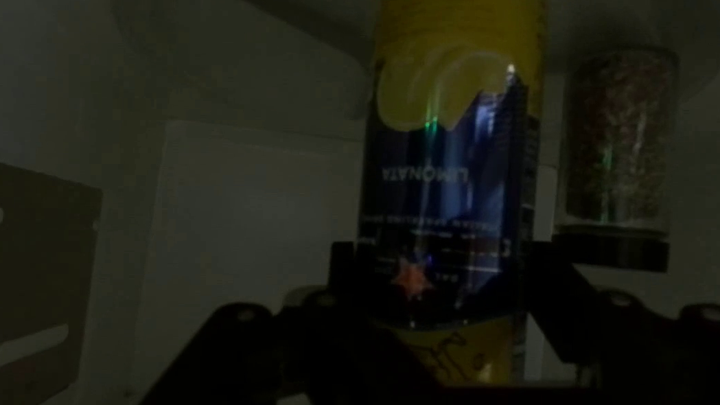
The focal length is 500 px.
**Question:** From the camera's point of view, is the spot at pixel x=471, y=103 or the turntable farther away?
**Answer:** can't see any turntable

